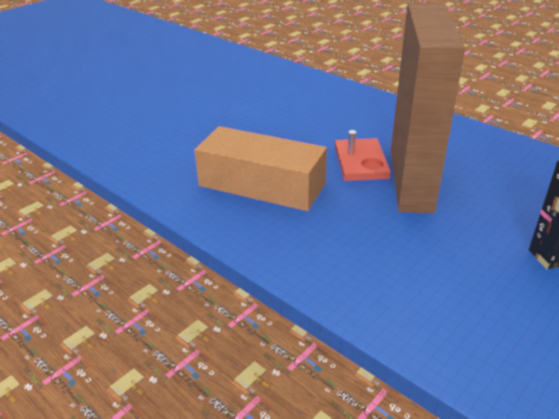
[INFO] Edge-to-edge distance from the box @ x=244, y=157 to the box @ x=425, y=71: 99 mm
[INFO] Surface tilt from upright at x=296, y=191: 0 deg
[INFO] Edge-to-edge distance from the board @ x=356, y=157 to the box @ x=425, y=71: 6 mm
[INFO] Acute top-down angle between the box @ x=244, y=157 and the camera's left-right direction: 23 deg
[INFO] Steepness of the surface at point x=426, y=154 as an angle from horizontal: 90 deg
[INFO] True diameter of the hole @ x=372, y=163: 34 mm
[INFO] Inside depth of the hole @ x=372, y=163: 9 mm
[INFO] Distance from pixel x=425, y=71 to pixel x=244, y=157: 260 mm
